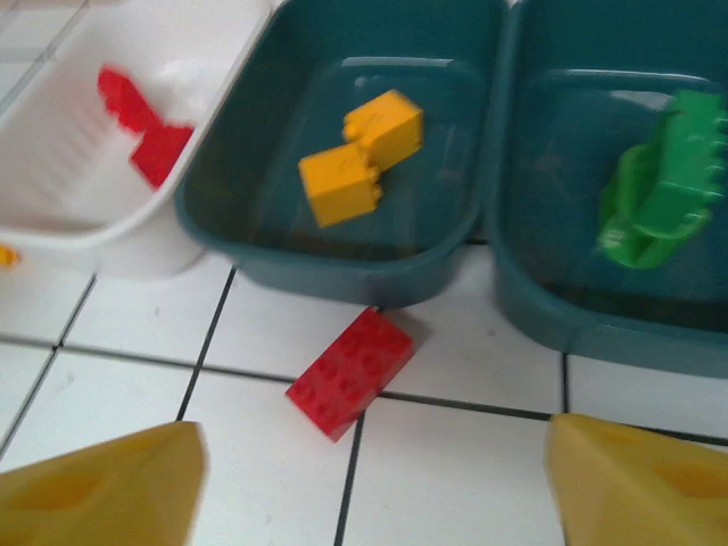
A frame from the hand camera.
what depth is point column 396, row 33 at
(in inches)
Looks like 13.5 inches.
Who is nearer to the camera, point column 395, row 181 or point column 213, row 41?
Point column 395, row 181 is closest.
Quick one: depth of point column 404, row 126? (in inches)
11.4 inches from the camera.
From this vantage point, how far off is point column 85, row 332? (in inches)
11.1 inches from the camera.
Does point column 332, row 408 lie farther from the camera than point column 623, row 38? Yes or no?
No.
